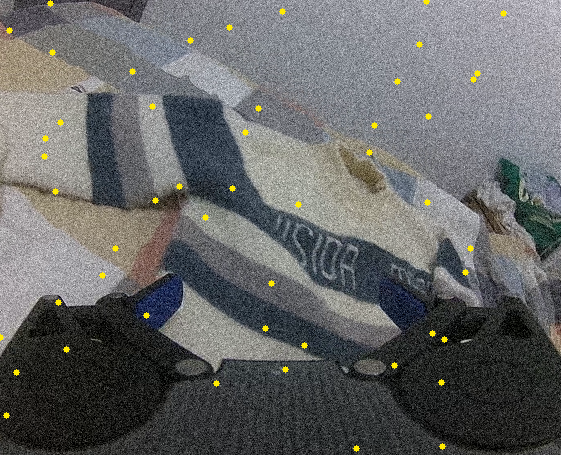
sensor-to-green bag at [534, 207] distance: 100 cm
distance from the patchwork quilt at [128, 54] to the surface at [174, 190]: 41 cm
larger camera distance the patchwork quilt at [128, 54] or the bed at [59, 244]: the patchwork quilt
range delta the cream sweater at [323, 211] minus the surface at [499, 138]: -67 cm
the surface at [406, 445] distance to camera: 4 cm
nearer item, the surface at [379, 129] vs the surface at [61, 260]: the surface at [61, 260]
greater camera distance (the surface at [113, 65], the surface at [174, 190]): the surface at [113, 65]
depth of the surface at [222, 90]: 55 cm
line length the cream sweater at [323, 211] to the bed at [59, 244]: 32 cm
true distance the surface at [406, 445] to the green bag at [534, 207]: 147 cm
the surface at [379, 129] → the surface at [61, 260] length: 121 cm
